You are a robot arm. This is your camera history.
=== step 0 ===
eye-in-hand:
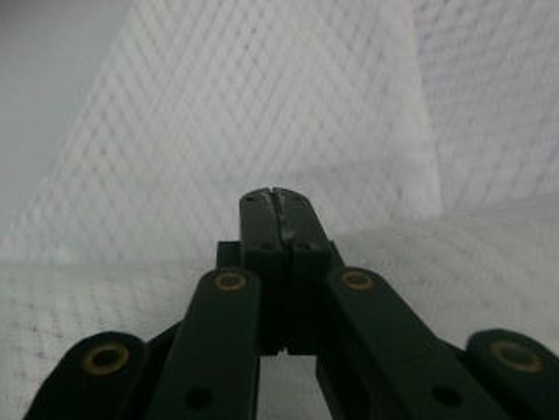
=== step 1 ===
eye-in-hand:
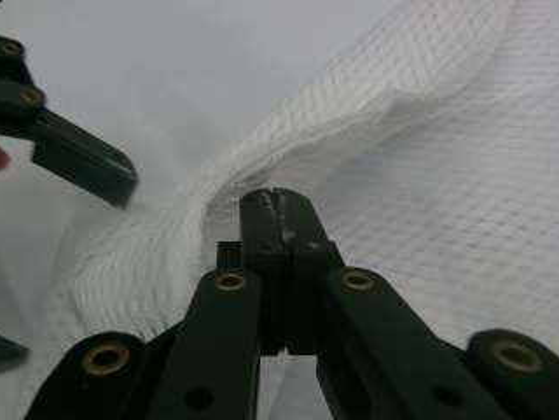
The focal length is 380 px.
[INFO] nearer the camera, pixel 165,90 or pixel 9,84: pixel 9,84
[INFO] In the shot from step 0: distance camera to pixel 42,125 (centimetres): 16.4
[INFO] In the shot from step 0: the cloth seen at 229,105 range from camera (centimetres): 15.0
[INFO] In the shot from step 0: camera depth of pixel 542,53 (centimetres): 13.4
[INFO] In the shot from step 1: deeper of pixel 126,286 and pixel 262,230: pixel 126,286
